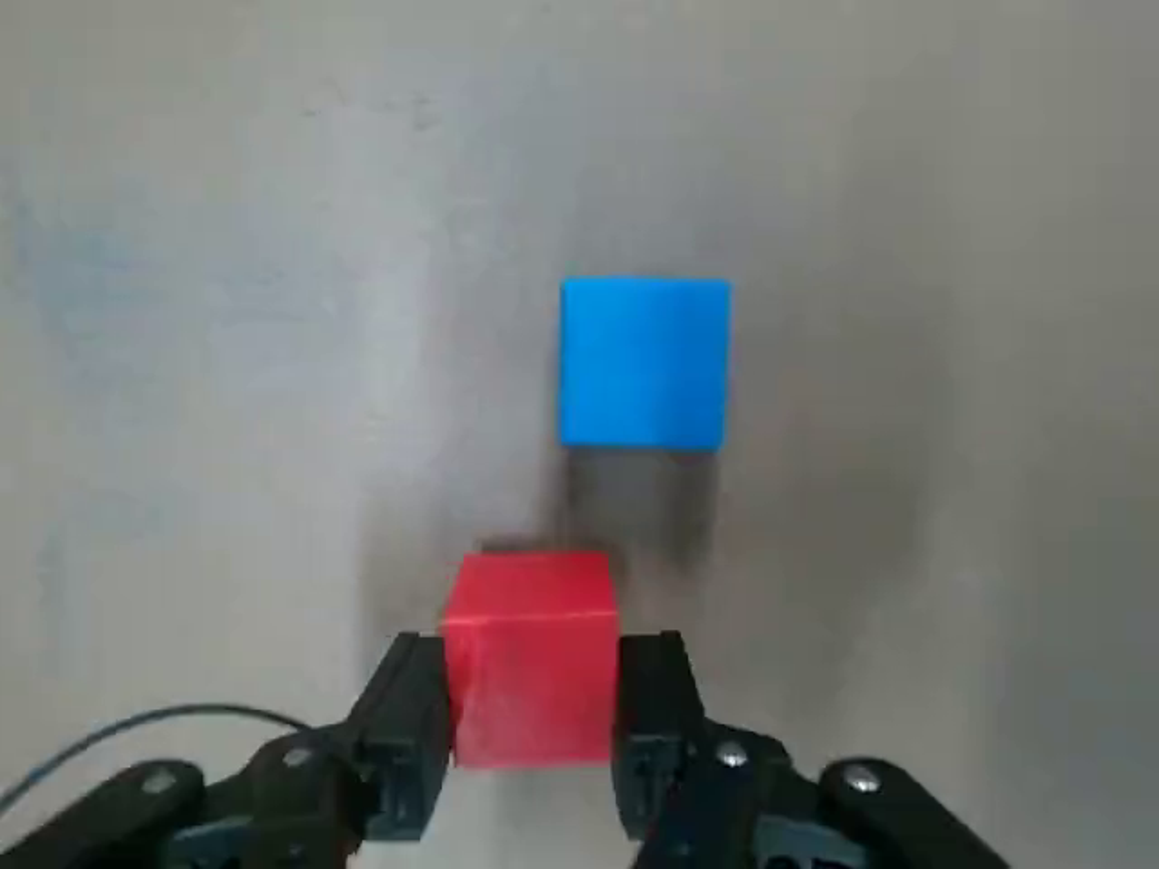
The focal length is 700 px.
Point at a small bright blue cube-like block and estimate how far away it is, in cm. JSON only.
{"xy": [645, 339], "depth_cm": 14.3}
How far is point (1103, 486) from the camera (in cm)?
18.4
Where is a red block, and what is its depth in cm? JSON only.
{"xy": [529, 620], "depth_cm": 12.9}
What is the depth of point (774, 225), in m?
0.176
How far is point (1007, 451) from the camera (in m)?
0.183
